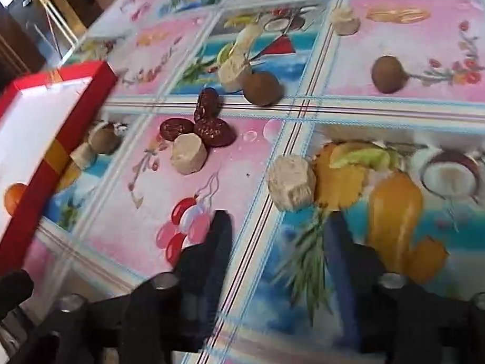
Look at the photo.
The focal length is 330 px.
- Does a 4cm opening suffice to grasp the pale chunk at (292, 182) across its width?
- yes
